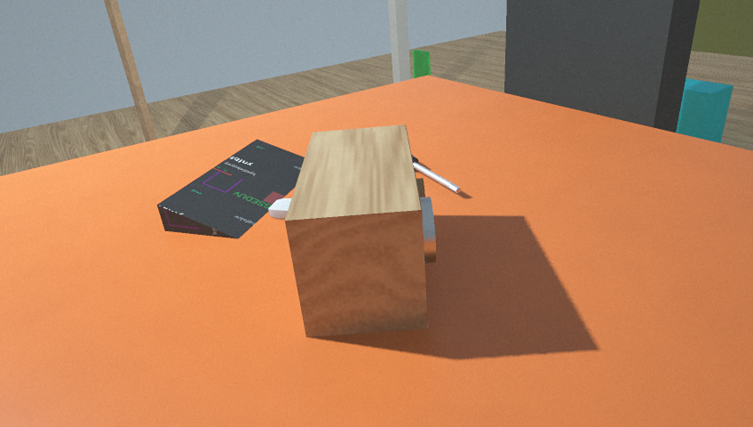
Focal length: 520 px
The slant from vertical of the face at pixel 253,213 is 71 degrees.
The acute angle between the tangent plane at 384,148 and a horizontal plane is 0 degrees.
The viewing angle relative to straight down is 63 degrees.
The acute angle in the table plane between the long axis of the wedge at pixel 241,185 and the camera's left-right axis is 71 degrees.
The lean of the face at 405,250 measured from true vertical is 0 degrees.
